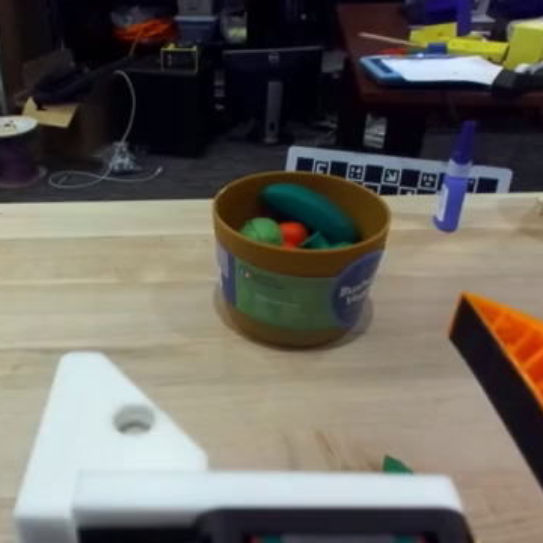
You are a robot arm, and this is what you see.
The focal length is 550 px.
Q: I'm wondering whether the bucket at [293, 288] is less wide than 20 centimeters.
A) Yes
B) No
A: A
